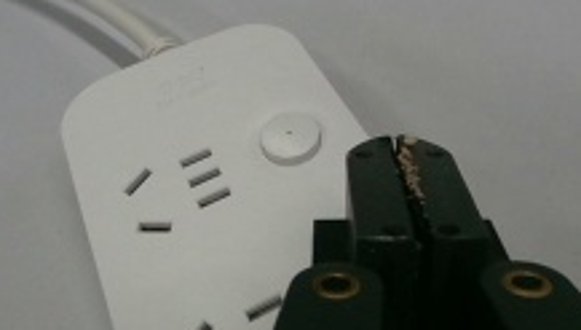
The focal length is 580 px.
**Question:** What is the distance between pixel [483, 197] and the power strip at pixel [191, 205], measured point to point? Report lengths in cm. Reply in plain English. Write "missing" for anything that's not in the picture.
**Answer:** Straight-line distance, pixel [483, 197] to the power strip at pixel [191, 205]: 8.0 cm.

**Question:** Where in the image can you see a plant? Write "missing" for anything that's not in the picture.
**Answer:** missing

